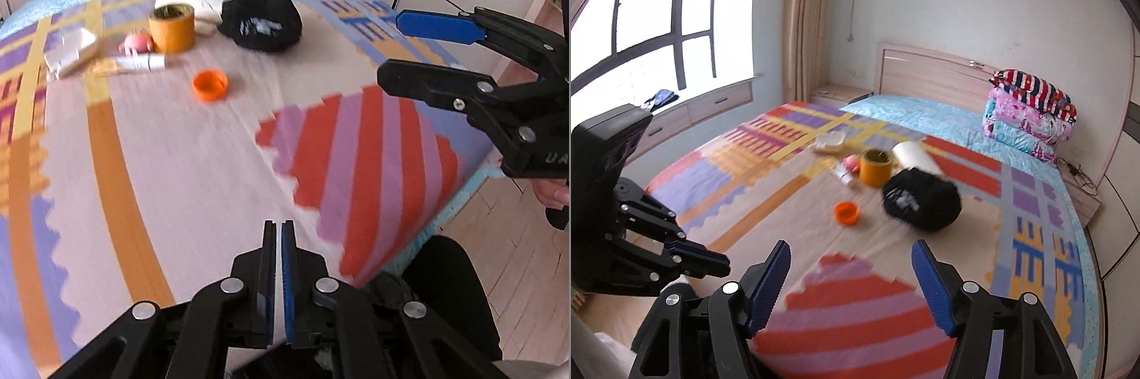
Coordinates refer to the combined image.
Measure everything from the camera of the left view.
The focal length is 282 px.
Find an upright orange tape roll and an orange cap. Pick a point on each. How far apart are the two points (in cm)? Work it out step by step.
Upright orange tape roll: pixel (172, 30), depth ≈ 23.8 cm
Orange cap: pixel (211, 86), depth ≈ 23.4 cm
Gap in the image plane ≈ 7.6 cm
Depth gap = 23.8 - 23.4 = 0.4 cm
Straight-line distance = sqrt(gap in the image plane^2 + depth gap^2) = sqrt(7.6^2 + 0.4^2) = 7.6 cm
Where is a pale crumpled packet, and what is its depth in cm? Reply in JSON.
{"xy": [69, 56], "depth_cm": 23.6}
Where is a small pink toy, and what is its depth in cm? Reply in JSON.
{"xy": [137, 43], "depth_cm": 23.9}
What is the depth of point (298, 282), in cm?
8.1
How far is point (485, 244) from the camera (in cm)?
104.2
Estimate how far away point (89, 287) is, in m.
0.131
